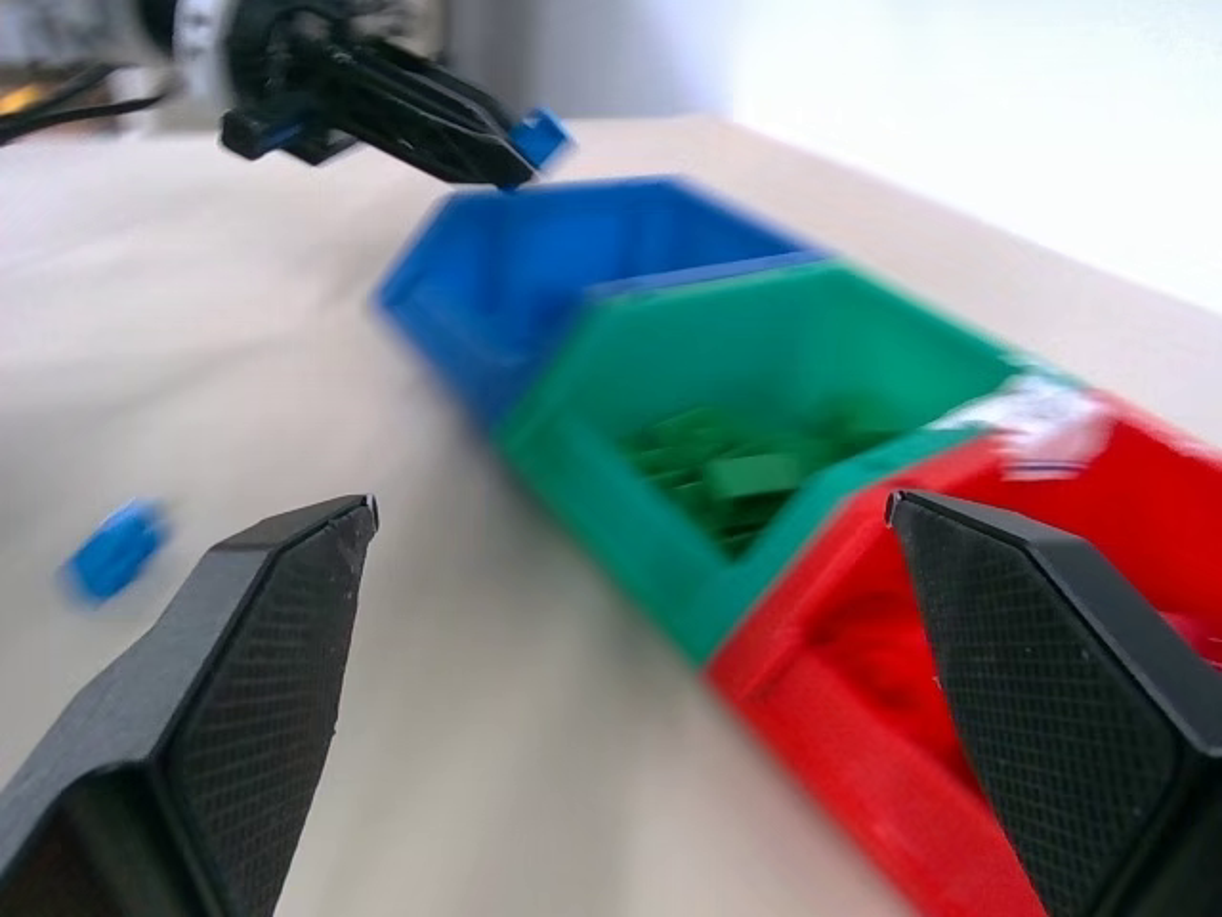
[request] What width must the gripper clear to close on the blue block at pixel 125,543? [centimetres] No need to be exact. Tell me briefly.
[reply] Roughly 2 centimeters.
[request] For the blue block at pixel 125,543 and the blue bin, whose distance to the camera is larger? Tell me briefly.
[reply] The blue bin, I'd say.
[request] Length of the blue block at pixel 125,543 (longest side)? [centimetres] No need to be exact. Tell me briefly.
[reply] Roughly 3 centimeters.
